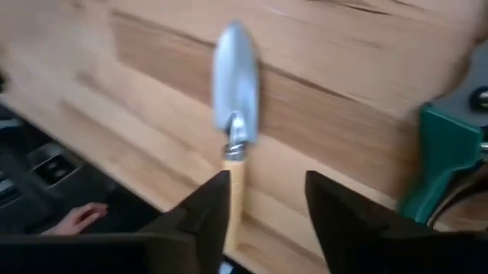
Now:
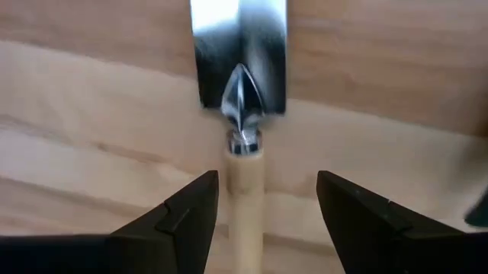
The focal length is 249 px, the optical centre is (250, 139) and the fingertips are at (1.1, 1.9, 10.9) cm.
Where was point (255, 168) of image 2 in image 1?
[239, 170]
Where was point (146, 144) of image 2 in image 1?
[185, 137]
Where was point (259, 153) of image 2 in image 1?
[243, 161]
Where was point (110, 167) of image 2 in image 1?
[166, 143]
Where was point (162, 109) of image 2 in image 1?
[195, 120]
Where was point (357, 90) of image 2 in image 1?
[302, 140]
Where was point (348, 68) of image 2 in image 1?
[296, 125]
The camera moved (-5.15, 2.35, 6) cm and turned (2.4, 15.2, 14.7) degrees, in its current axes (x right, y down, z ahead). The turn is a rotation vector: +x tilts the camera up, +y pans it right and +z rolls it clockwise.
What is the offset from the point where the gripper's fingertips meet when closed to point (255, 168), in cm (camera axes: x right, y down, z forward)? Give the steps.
In image 1: (239, 170)
Lens distortion: small
Without the rotation = (239, 170) rotated by (-2.4, -15.2, -14.7) degrees = (181, 193)
Parallax in x = 181 - 255 = -74 px
Pixels from centre = 181 - 250 = -69 px
Depth = (focal length * move right - pixels from centre * move ahead) / parallax = (249 * (-5.15) - (-69) * 6) / (-74) = (-1282.35 - (-414)) / (-74) = -868.35 / (-74) = 11.7 cm
Right of the camera = (x - centre x) * depth / focal length = (255 - 250) * 11.7 / 249 = 0.2 cm
Down from the camera = (y - centre y) * depth / focal length = (168 - 139) * 11.7 / 249 = 1.4 cm
Offset = (right, down, depth) - fingertips = (0.2, 1.4, 11.7) - (1.1, 1.9, 10.9) = (-0.9, -0.5, 0.8) cm
Between the fingers? maybe
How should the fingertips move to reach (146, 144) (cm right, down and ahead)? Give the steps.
In image 1: (185, 137)
Lens distortion: small
Without the rotation = (185, 137) rotated by (-2.4, -15.2, -14.7) degrees = (111, 175)
Parallax in x = 111 - 146 = -35 px
Pixels from centre = 111 - 250 = -139 px
Depth = (focal length * move right - pixels from centre * move ahead) / parallax = (249 * (-5.15) - (-139) * 6) / (-35) = (-1282.35 - (-834)) / (-35) = -448.35 / (-35) = 12.8 cm
Right of the camera = (x - centre x) * depth / focal length = (146 - 250) * 12.8 / 249 = -5.3 cm
Down from the camera = (y - centre y) * depth / focal length = (144 - 139) * 12.8 / 249 = 0.3 cm
Offset = (right, down, depth) - fingertips = (-5.3, 0.3, 12.8) - (1.1, 1.9, 10.9) = (-6.4, -1.6, 1.9) cm
Between the fingers? no
